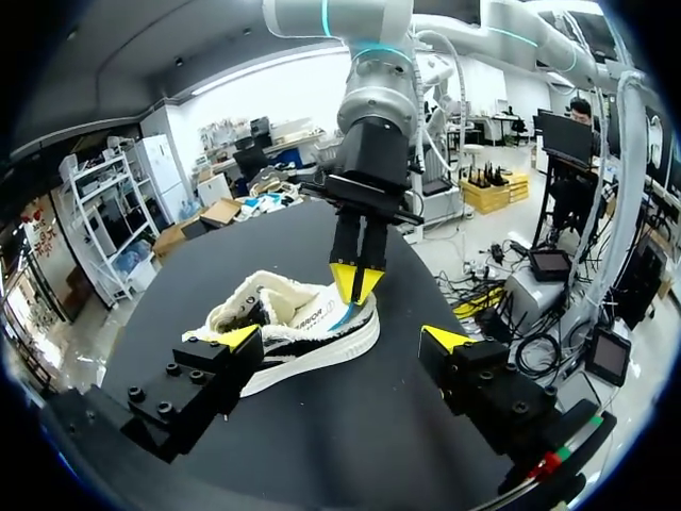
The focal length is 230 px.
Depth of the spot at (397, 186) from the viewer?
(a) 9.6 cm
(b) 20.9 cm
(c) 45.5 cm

(b) 20.9 cm

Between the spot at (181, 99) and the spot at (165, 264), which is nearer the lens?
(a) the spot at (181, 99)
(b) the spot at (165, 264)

(b) the spot at (165, 264)

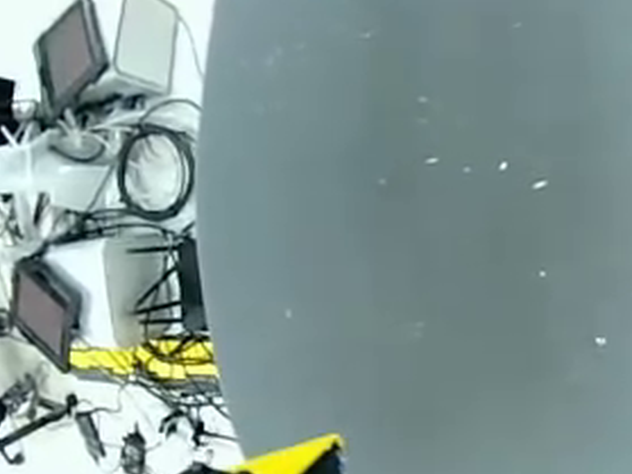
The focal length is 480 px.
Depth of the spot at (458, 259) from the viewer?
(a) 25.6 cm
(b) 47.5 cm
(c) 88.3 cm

(a) 25.6 cm

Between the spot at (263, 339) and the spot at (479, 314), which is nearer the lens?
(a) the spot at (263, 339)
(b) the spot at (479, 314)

(b) the spot at (479, 314)

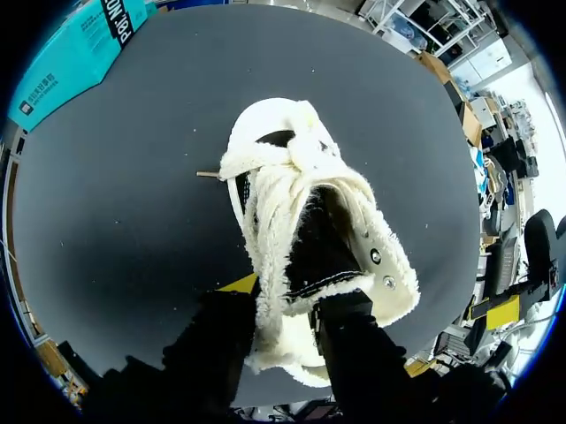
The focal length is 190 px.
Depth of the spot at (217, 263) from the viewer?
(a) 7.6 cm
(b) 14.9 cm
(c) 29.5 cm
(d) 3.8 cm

(b) 14.9 cm

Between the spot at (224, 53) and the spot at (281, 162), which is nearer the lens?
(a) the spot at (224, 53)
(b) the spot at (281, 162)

(b) the spot at (281, 162)

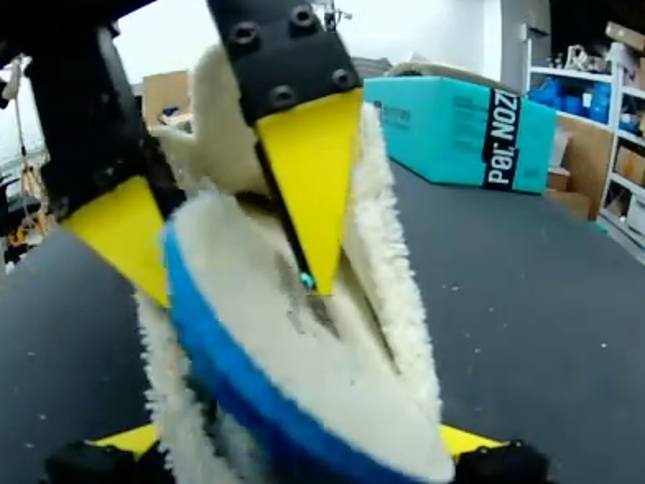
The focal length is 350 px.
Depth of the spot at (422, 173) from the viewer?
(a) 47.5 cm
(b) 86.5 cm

(a) 47.5 cm

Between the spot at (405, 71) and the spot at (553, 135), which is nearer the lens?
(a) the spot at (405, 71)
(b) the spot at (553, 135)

(b) the spot at (553, 135)

